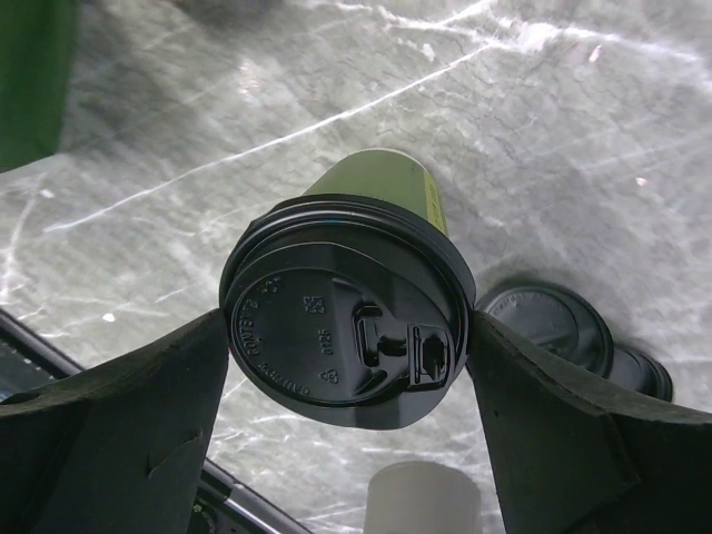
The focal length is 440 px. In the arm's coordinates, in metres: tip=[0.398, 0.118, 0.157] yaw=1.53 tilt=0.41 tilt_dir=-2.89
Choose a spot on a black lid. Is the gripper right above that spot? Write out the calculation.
Black lid: pixel (545, 312)
Going straight down, the gripper lands at: (348, 318)
Error right in the picture ≈ 0.107 m
Error up in the picture ≈ -0.075 m
Picture right, in the arm's axes = (cos(yaw), sin(yaw)) = (cos(1.53), sin(1.53)) = (0.041, 0.999)
Picture up, in the arm's axes = (-sin(yaw), cos(yaw)) = (-0.999, 0.041)
Move = error right × picture right + error up × picture up = 0.107 × (0.041, 0.999) + (-0.075) × (-0.999, 0.041) = (0.079, 0.104) m
Target = tip + move = (0.398, 0.118) + (0.079, 0.104) = (0.477, 0.222) m
Distance to move = √(0.079² + 0.104²) = 0.131 m
Lined up (within 0.02 m)? 0.131 ≥ 0.02, so no
